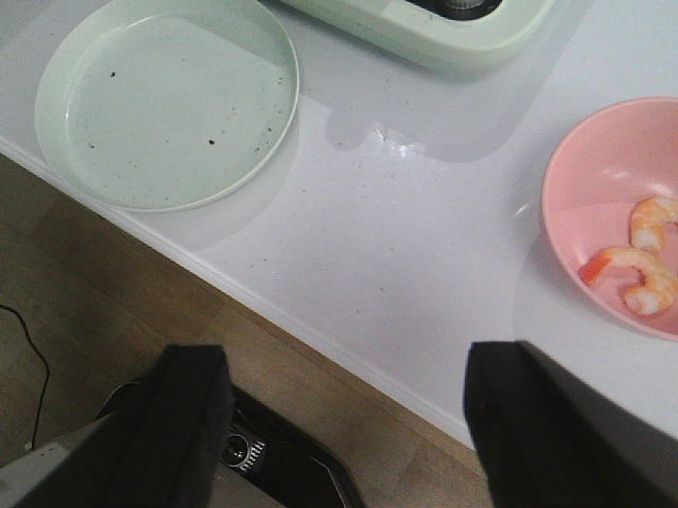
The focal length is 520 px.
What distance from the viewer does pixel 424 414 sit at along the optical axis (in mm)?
302

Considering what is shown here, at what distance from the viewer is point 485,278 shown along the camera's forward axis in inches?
12.79

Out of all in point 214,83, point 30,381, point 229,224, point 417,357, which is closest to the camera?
point 417,357

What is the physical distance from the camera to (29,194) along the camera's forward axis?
132.7cm

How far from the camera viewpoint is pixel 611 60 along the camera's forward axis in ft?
1.212

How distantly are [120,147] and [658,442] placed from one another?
0.366 metres

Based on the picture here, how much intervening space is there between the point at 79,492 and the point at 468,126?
332 millimetres

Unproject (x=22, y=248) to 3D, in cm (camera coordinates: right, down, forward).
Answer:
(-76.2, 1.6, 128.1)

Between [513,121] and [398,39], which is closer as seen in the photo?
[398,39]

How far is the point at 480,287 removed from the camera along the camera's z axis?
32.3 centimetres

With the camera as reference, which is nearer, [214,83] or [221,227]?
[221,227]

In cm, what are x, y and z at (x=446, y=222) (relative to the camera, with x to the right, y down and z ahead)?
(7.2, -1.2, 33.9)

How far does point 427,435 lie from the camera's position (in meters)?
1.045

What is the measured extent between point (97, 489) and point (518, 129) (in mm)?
341

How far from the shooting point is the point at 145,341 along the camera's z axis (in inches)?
46.20

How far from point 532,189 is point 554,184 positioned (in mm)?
55

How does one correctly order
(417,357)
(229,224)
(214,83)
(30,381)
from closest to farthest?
(417,357) < (229,224) < (214,83) < (30,381)

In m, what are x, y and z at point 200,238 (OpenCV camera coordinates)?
(-0.089, -0.002, 0.345)

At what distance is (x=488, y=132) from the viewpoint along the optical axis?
35.8 centimetres

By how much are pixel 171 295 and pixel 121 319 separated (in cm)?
12.3

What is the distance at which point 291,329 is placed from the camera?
324 mm
